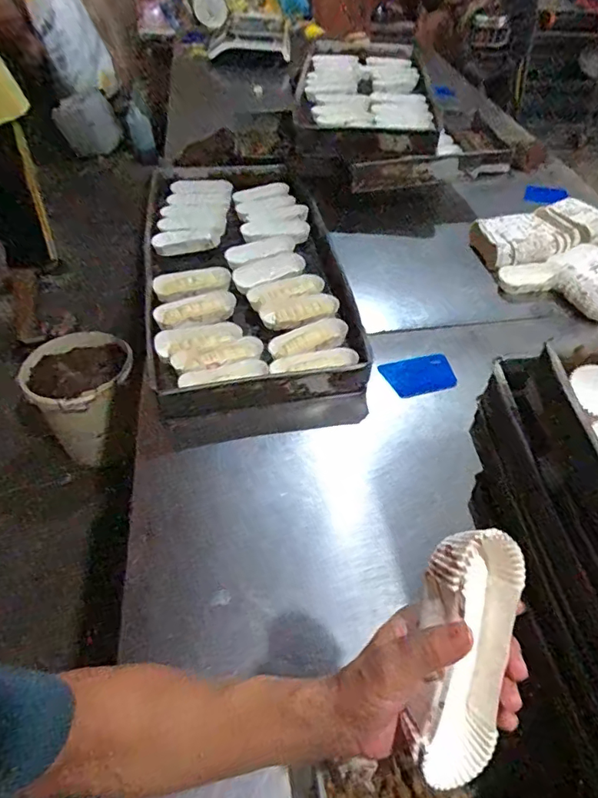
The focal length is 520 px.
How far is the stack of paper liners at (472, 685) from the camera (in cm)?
33.3
